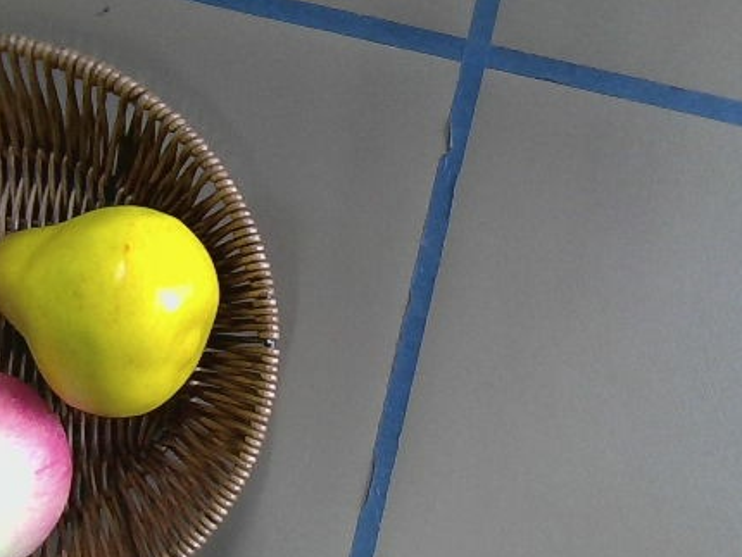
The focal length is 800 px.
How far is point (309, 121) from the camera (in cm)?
34.3
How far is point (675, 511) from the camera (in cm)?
35.6
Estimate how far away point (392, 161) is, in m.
0.345
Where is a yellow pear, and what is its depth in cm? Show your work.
Location: (111, 292)
Edge pixels: (64, 223), (177, 389)
Span in the image = sqrt((177 - 64)^2 + (389 - 223)^2) = 201 px
Physical span ≈ 7.0 cm
Depth = focal length * physical span / span in the image = 800 * 7.0 / 201 = 27.9 cm
